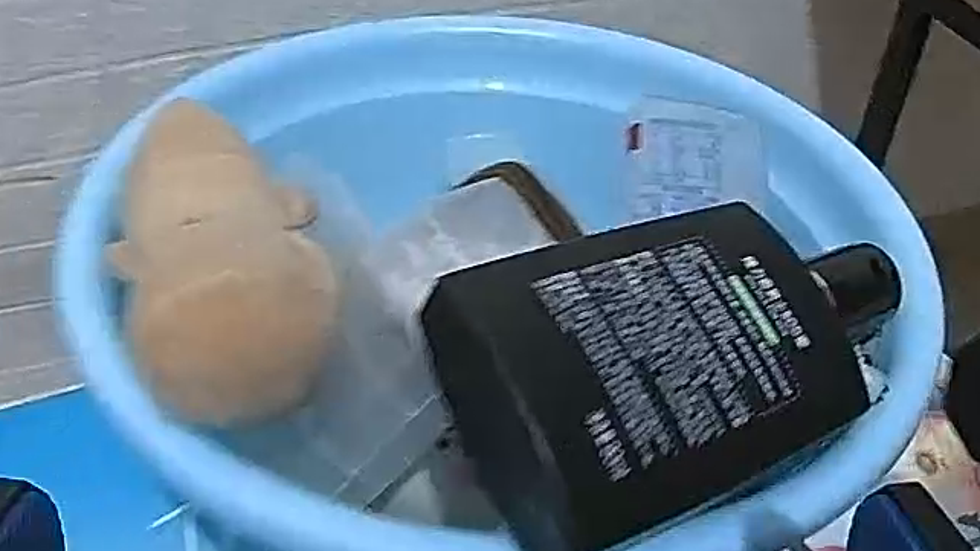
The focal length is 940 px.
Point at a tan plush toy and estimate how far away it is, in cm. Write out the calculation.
Position in the image: (229, 313)
Endpoints: (126, 281), (311, 238)
Size in the image = √((311 - 126)² + (281 - 238)²) = 190 px
Real size ≈ 4.2 cm
Distance = focal length × real size / size in the image = 940 × 4.2 / 190 = 20.8 cm
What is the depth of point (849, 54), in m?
0.98
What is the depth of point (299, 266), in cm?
20.1
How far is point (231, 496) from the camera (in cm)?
17.7
